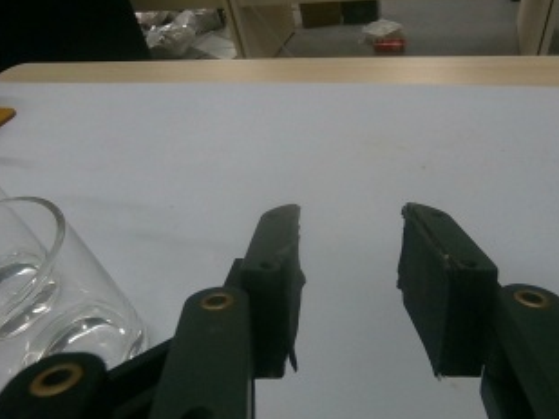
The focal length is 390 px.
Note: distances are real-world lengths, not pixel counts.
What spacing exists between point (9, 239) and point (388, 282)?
0.185 metres

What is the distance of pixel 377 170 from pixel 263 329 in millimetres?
207

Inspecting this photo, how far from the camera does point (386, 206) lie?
242 mm

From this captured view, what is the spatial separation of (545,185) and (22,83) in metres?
0.574

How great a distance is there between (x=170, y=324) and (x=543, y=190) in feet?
0.753

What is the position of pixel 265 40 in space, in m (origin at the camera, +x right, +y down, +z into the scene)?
(-0.066, -0.820, 1.918)

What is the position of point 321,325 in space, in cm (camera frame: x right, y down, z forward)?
(2.1, 5.8, 19.5)

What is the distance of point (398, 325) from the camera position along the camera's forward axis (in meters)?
0.186

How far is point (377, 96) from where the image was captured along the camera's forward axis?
1.084 feet

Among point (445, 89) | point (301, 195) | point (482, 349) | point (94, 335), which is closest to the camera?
point (482, 349)

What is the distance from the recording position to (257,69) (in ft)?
1.514

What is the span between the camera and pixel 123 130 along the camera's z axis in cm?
37.7

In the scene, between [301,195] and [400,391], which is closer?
[400,391]

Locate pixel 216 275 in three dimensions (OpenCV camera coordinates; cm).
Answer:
(-3.6, 3.8, 23.3)

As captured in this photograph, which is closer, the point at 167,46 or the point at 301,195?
the point at 301,195

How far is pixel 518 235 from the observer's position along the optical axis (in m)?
0.206

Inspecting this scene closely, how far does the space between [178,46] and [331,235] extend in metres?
2.315

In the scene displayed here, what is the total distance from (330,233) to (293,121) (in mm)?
130

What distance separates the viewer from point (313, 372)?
180mm

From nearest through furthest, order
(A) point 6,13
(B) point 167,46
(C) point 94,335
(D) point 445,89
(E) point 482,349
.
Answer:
1. (E) point 482,349
2. (C) point 94,335
3. (D) point 445,89
4. (A) point 6,13
5. (B) point 167,46

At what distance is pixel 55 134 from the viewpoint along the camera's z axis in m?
0.401

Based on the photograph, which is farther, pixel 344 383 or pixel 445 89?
pixel 445 89

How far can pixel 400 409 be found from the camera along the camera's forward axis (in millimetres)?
160
